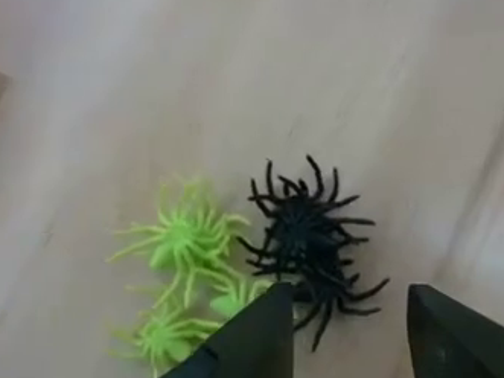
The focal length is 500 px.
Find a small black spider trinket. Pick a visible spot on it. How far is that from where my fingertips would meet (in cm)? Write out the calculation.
Where the fingertips would meet: pixel (353, 305), depth ≈ 11.0 cm
Small black spider trinket: pixel (308, 238), depth ≈ 13.7 cm
Ahead = object depth − fingertip depth = 13.7 − 11.0 = 2.7 cm
Right of the fingertips ≈ -1.0 cm
Down from the fingertips ≈ -1.4 cm
Total distance = √(ahead² + right² + down²) = √(2.7² + (-1.0)² + (-1.4)²) = 3.2 cm
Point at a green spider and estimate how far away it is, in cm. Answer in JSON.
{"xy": [186, 243], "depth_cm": 13.9}
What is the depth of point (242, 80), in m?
0.145
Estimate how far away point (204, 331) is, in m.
0.136
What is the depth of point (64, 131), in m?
0.147
